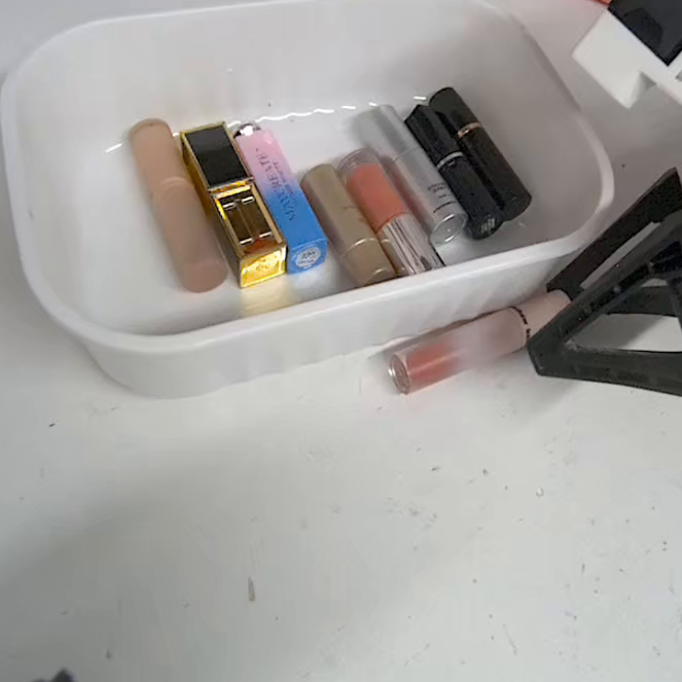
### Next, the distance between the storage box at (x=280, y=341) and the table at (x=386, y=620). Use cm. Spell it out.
Eleven centimetres

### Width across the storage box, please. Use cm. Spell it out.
Sixteen centimetres

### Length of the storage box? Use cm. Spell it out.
Twenty-five centimetres

